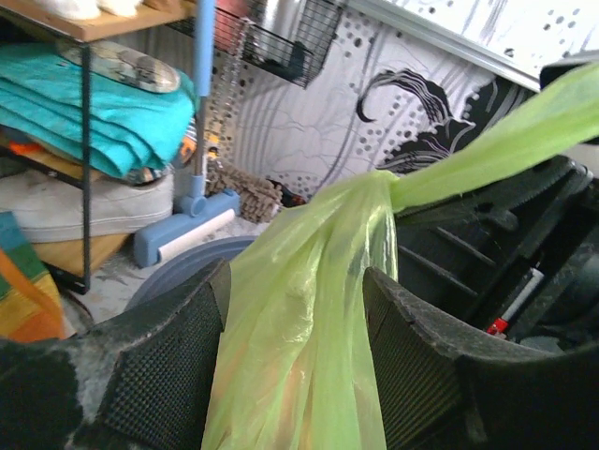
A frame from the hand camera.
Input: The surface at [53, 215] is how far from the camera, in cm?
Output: 53.2 cm
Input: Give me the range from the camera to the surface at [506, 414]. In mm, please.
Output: 52 mm
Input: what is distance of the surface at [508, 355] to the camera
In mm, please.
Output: 63 mm
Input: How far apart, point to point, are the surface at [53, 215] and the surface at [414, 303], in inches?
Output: 23.0 in
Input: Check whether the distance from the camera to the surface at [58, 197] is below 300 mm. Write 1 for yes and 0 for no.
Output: 0
